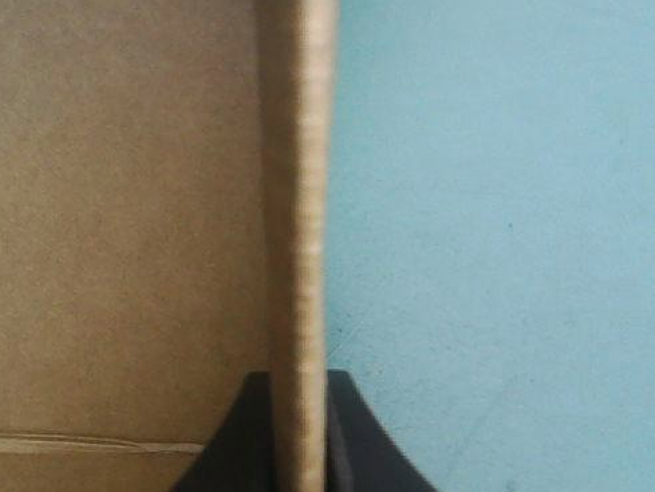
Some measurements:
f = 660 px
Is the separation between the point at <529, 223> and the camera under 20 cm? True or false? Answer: False.
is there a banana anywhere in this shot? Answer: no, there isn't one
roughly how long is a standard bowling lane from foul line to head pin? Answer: about 18 metres (60 feet)
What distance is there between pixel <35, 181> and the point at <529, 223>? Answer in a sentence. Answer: My estimate is 30.8 cm.
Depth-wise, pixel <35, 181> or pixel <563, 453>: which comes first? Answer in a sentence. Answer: Pixel <35, 181> is closer.
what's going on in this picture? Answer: a close-up of the blurry edge of some brown cardboard, with a plain light blue surface on the right and dark gripper fingers at the bottom.
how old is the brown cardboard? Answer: can't tell from the photo
